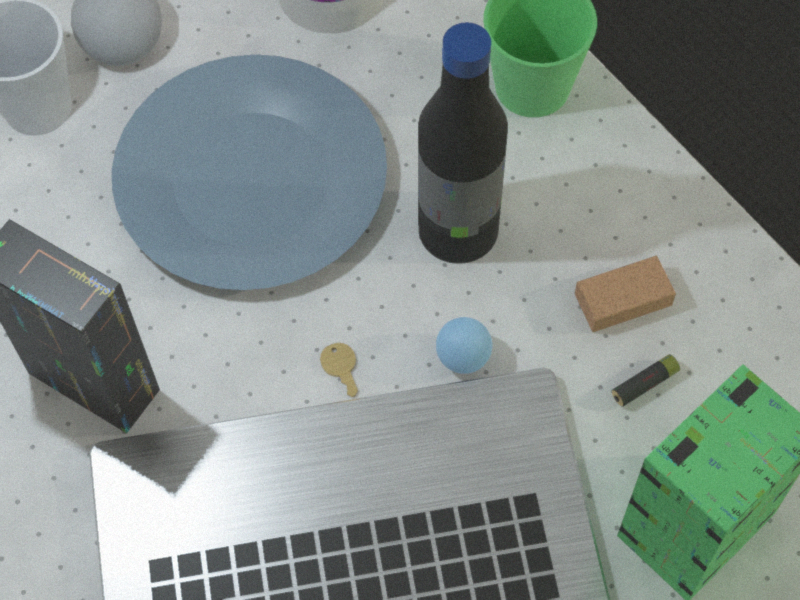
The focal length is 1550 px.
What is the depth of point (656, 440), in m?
1.08
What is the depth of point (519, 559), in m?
1.02
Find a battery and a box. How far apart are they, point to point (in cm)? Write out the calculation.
Battery: pixel (646, 380), depth ≈ 108.1 cm
Box: pixel (73, 328), depth ≈ 93.9 cm
Gap in the image plane ≈ 37.2 cm
Depth gap = 108.1 - 93.9 = 14.2 cm
Distance = √(gap in the image plane² + depth gap²) = √(37.2² + 14.2²) = 39.8 cm
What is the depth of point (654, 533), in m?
0.99
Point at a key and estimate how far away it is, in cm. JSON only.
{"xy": [340, 364], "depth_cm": 110.1}
